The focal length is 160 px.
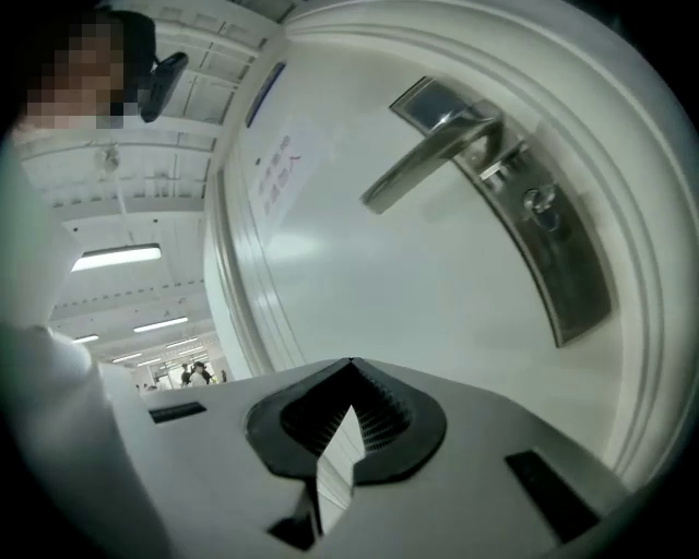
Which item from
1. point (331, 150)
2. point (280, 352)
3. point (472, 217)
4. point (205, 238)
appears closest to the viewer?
point (472, 217)

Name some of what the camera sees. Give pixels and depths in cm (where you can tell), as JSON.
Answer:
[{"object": "lock cylinder", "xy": [535, 204]}, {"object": "handle", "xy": [437, 154], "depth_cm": 9.2}]

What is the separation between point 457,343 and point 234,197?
0.864 meters

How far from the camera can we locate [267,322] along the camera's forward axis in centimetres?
48.3

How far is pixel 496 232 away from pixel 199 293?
393.1 cm

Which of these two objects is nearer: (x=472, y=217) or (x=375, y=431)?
(x=375, y=431)

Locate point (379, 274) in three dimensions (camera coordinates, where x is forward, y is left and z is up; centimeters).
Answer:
(21.1, -3.6, 0.6)

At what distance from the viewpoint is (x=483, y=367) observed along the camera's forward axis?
0.453 feet

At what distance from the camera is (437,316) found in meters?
0.171

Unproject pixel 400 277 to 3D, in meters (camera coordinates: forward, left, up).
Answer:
(0.194, -0.059, 0.002)

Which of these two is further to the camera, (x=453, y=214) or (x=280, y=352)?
(x=280, y=352)

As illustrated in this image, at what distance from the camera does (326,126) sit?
22.3 cm

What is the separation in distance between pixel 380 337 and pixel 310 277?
0.540 feet

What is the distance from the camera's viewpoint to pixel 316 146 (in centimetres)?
24.4

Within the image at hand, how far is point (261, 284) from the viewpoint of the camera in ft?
1.528

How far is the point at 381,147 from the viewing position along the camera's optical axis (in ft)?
0.577

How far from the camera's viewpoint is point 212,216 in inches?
27.96

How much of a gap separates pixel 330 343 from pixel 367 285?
0.142 meters
